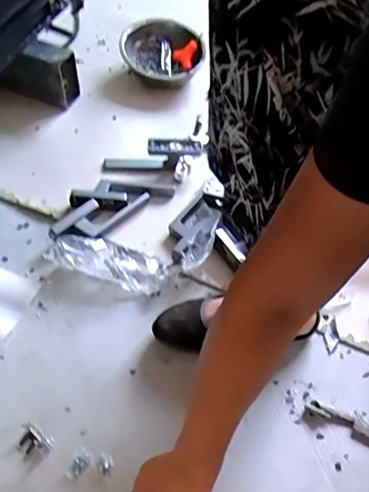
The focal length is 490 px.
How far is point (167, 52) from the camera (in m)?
1.049
